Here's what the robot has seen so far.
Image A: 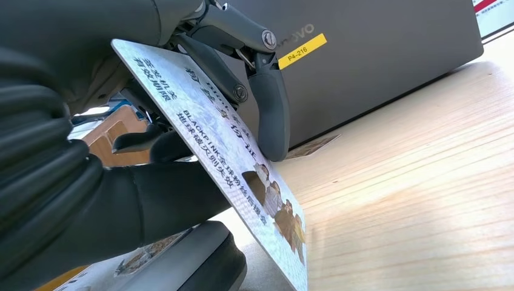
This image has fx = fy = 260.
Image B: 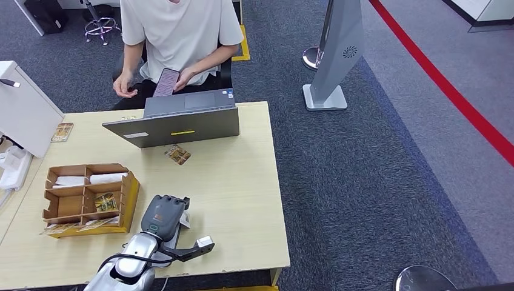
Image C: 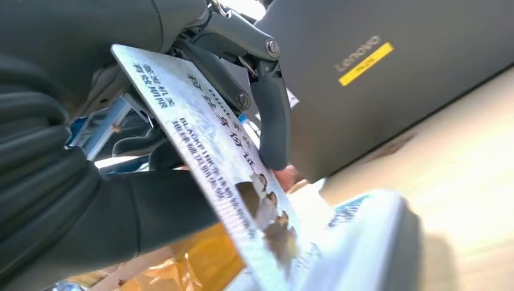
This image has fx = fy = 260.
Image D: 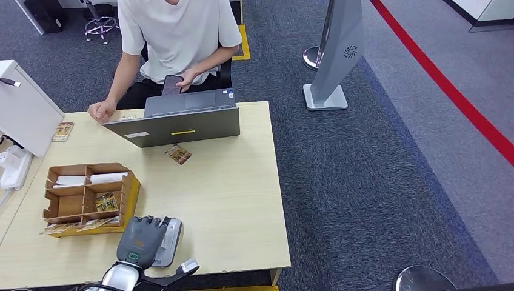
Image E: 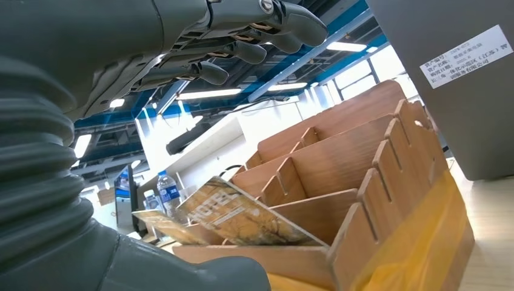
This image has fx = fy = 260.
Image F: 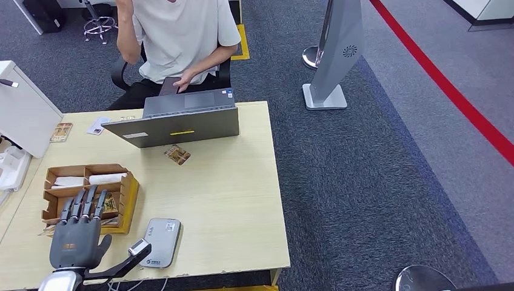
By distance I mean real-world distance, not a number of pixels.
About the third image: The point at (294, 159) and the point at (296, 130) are 1.9 inches apart.
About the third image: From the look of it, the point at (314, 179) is 16.3 inches from the camera.
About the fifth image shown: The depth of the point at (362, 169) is 7.9 inches.
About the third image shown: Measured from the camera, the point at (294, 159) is 16.1 inches away.
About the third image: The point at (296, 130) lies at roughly 15.3 inches from the camera.
